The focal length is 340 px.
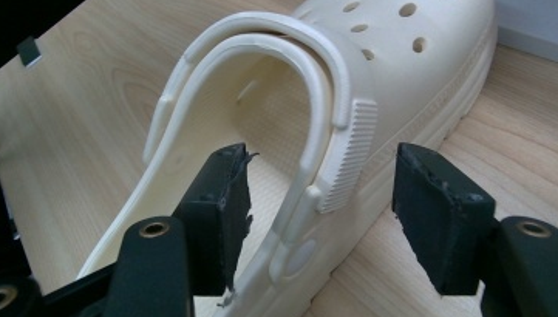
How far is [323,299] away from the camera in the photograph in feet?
0.53

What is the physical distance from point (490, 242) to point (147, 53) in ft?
0.99

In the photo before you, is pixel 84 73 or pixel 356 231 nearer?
pixel 356 231

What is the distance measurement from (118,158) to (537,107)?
0.27 metres

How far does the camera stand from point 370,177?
5.17 inches

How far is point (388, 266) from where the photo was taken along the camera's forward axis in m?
0.16

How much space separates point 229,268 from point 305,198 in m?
0.03

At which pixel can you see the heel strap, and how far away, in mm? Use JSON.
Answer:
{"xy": [337, 56], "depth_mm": 95}

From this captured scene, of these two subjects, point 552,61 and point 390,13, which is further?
point 552,61

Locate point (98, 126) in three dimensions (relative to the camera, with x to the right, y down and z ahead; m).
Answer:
(-0.145, -0.026, 0.275)

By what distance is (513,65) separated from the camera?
0.600 feet

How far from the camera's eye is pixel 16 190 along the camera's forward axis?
0.894ft

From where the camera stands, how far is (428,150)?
0.10 metres

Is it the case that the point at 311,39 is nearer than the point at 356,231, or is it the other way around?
the point at 311,39

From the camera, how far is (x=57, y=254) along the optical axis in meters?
0.23

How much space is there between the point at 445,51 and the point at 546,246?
0.09 meters

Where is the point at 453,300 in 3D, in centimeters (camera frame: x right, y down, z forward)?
(7.6, 6.2, 14.3)

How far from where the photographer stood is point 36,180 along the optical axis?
0.27 metres
